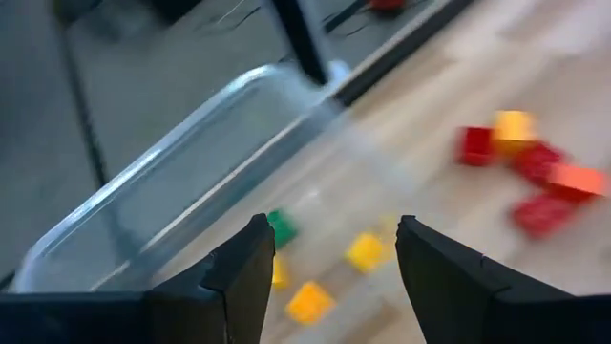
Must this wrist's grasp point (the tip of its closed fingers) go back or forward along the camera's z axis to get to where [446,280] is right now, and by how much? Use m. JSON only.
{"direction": "back", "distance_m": 0.037}

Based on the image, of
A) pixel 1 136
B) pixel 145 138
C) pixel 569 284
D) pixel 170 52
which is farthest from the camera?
pixel 1 136

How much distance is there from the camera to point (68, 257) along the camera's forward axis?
258mm

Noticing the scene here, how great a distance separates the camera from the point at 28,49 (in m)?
2.759

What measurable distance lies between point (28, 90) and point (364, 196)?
10.652ft

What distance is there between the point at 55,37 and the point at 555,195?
3669mm

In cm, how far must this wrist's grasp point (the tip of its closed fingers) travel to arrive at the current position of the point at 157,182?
20.1

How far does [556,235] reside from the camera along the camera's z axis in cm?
26.3

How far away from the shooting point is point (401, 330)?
268 mm

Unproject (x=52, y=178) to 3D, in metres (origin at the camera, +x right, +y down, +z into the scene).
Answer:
(-1.614, 0.020, 1.928)

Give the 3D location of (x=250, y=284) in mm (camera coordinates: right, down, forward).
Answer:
(-14, 26, 75)

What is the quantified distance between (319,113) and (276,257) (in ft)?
0.588

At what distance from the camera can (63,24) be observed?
280.2 cm

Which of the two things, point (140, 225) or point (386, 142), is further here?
point (386, 142)

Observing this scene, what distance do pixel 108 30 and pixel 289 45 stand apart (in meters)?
2.036

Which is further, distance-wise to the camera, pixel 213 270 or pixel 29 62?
pixel 29 62

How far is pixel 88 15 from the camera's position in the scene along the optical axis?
259.7cm

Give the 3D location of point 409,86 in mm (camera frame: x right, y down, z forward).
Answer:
(122, -107, 372)

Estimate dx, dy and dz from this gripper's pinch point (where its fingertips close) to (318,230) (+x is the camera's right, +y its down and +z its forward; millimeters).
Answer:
(1, 40, 220)

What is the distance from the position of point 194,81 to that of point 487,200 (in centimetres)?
188.7

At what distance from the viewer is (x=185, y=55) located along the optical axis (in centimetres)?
200.7

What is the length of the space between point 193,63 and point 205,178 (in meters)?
1.907

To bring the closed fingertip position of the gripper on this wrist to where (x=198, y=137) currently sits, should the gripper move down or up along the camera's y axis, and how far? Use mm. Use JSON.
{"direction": "up", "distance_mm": 49}

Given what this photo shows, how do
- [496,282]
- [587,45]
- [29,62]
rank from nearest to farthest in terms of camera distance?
[496,282]
[587,45]
[29,62]

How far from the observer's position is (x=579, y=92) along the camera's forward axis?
12.13 inches

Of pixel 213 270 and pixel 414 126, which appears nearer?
pixel 213 270

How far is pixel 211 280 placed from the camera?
0.062 m
